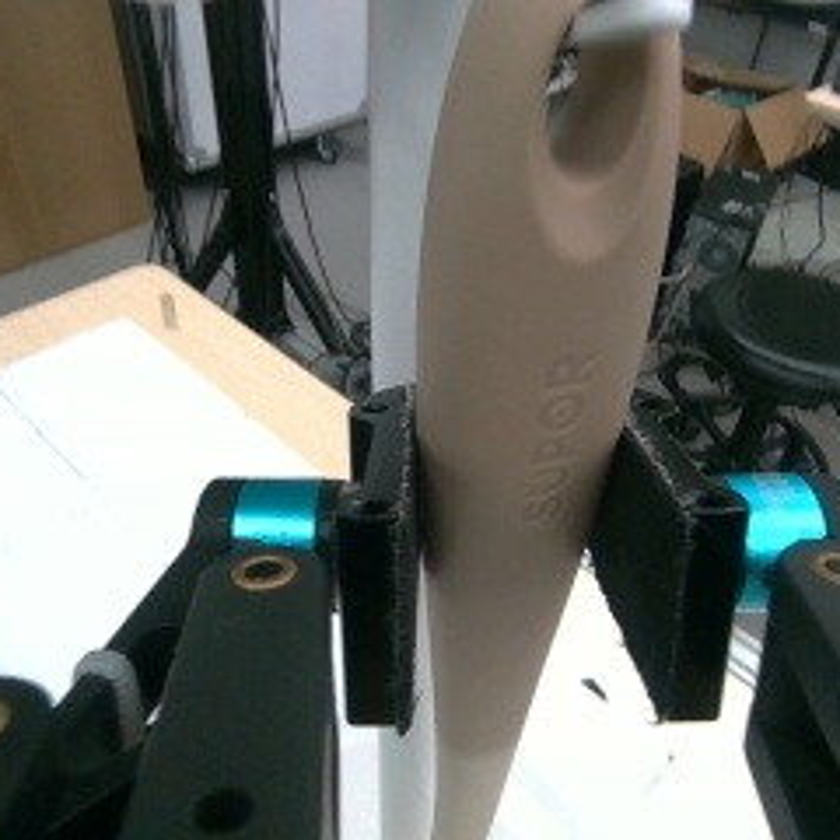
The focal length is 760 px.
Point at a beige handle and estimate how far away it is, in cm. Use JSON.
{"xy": [547, 194], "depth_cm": 7.1}
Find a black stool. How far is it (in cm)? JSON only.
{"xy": [796, 334], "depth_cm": 110.4}
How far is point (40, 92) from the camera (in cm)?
174.0
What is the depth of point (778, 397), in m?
1.075
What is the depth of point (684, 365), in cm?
173.6
